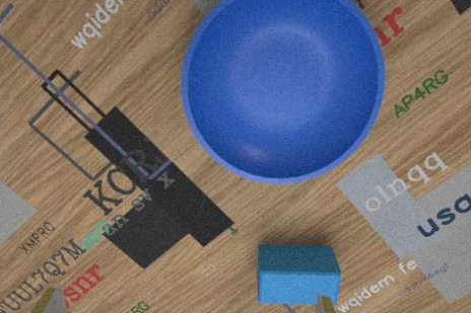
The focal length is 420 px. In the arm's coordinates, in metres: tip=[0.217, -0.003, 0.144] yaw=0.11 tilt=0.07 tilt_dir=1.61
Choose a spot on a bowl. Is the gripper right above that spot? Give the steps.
Bowl: at (282, 80)
Going straight down, the gripper lands at: (216, 155)
Offset right in the picture ≈ 0.033 m
Offset up in the picture ≈ 0.043 m
Picture right, in the arm's axes = (cos(yaw), sin(yaw)) = (cos(0.11), sin(0.11)) = (0.994, 0.110)
Picture up, in the arm's axes = (-sin(yaw), cos(yaw)) = (-0.110, 0.994)
Move = offset right × picture right + offset up × picture up = 0.033 × (0.994, 0.110) + 0.043 × (-0.110, 0.994) = (0.028, 0.046) m
Target = tip + move = (0.217, -0.003) + (0.028, 0.046) = (0.245, 0.043) m
Distance to move = √(0.028² + 0.046²) = 0.054 m
Lined up (within 0.02 m)? 0.054 ≥ 0.02, so no
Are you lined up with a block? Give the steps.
Block: at (296, 274)
Going straight down, the gripper lands at: (216, 155)
Offset right in the picture ≈ 0.045 m
Offset up in the picture ≈ -0.056 m
Picture right, in the arm's axes = (cos(yaw), sin(yaw)) = (cos(0.11), sin(0.11)) = (0.994, 0.110)
Picture up, in the arm's axes = (-sin(yaw), cos(yaw)) = (-0.110, 0.994)
Move = offset right × picture right + offset up × picture up = 0.045 × (0.994, 0.110) + (-0.056) × (-0.110, 0.994) = (0.051, -0.051) m
Target = tip + move = (0.217, -0.003) + (0.051, -0.051) = (0.268, -0.054) m
Distance to move = √(0.051² + (-0.051)²) = 0.072 m
Lined up (within 0.02 m)? 0.072 ≥ 0.02, so no
